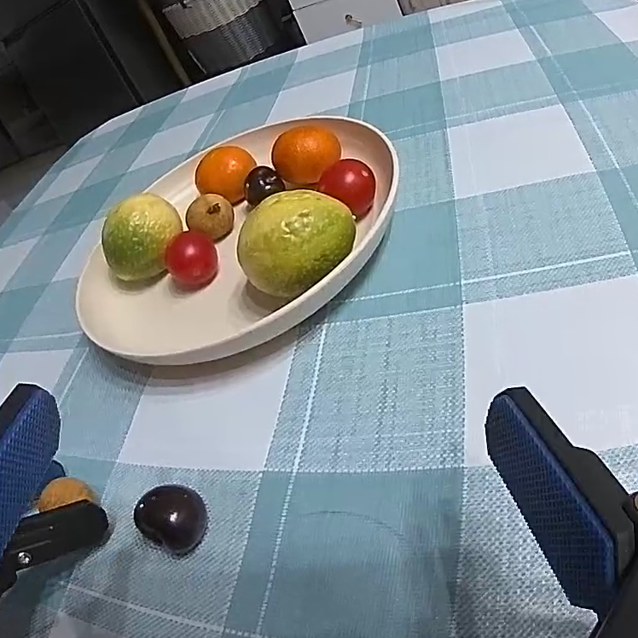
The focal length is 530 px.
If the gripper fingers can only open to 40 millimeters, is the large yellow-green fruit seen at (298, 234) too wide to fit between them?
Yes
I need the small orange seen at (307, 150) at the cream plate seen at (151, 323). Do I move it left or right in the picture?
left
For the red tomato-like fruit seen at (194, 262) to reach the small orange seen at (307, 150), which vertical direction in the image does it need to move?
up
